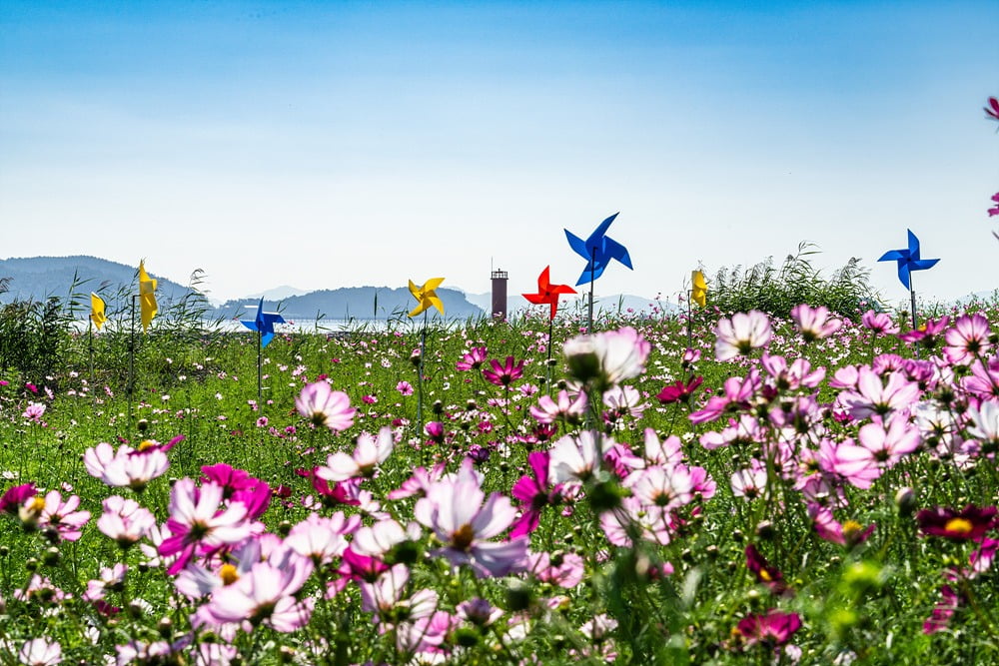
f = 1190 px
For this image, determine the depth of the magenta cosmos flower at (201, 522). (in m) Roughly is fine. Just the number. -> 0.80
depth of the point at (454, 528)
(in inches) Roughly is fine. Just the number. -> 30
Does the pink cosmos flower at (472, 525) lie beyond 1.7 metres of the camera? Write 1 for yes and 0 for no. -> 0
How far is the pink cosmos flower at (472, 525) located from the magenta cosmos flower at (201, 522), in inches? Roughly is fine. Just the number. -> 7
